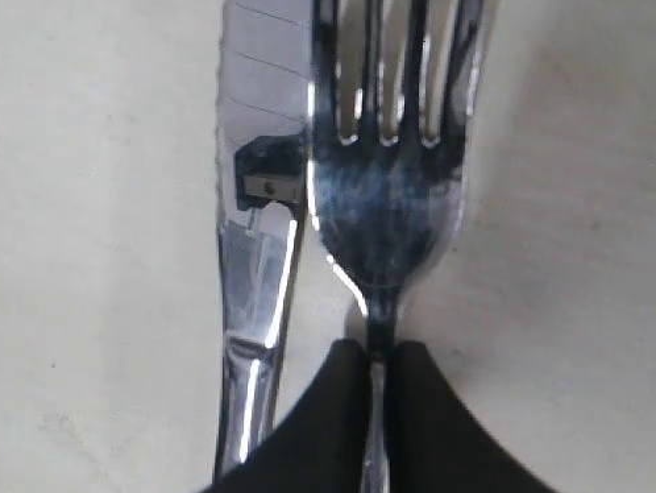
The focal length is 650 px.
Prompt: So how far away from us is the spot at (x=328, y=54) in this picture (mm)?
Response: about 97 mm

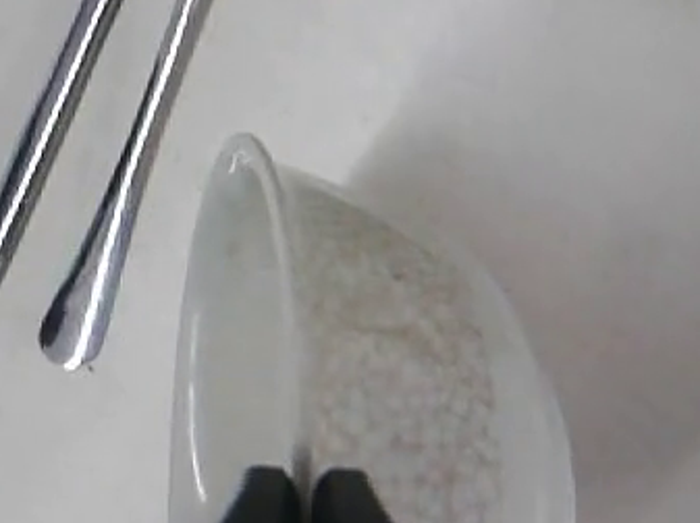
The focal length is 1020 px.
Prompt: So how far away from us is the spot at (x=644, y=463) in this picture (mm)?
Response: about 274 mm

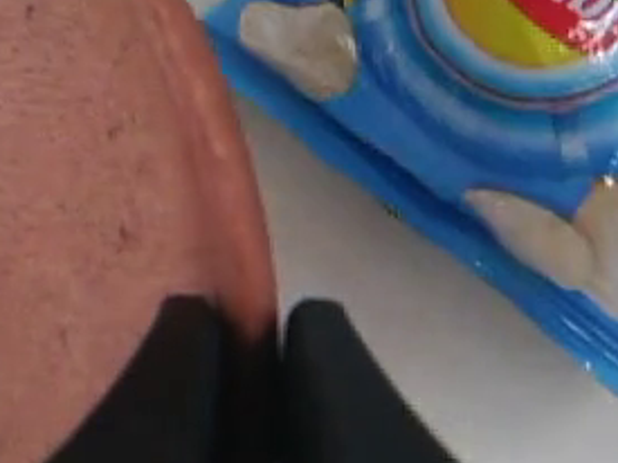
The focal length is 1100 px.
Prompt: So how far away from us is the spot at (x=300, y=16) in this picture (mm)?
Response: about 243 mm

